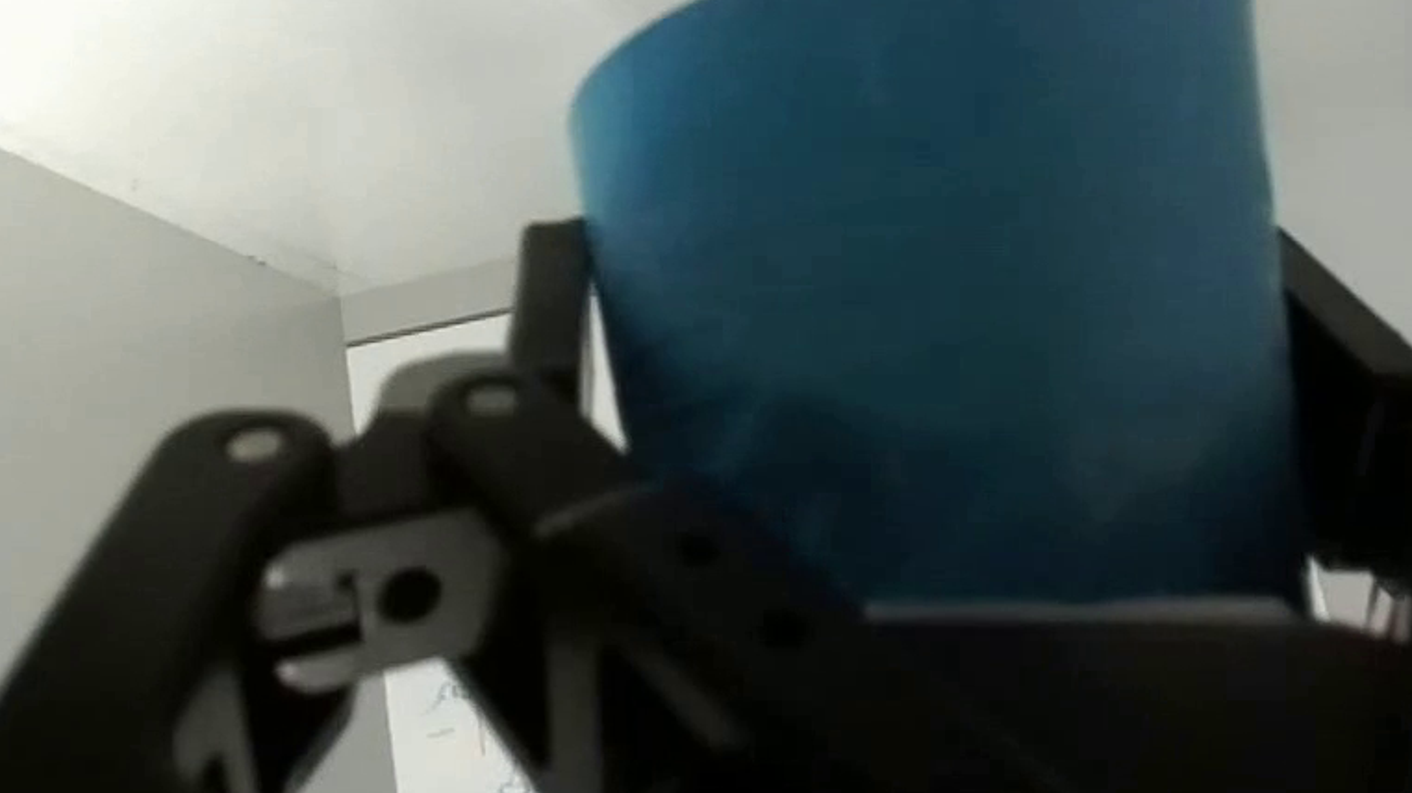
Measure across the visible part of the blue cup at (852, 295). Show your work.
Real span: about 6.6 cm
Edges: (603, 318), (1279, 257)
Apparent span = sqrt((1279 - 603)^2 + (318 - 257)^2) = 679 px
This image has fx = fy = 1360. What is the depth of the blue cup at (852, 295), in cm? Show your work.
Distance from the camera = focal length * real span / apparent span = 1360 * 6.6 / 679 = 13.2 cm
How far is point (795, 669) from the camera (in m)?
0.08
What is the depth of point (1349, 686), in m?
0.09
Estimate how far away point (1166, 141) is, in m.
0.12
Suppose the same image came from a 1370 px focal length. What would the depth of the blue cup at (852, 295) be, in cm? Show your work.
Distance from the camera = focal length * real span / apparent span = 1370 * 6.6 / 679 = 13.3 cm
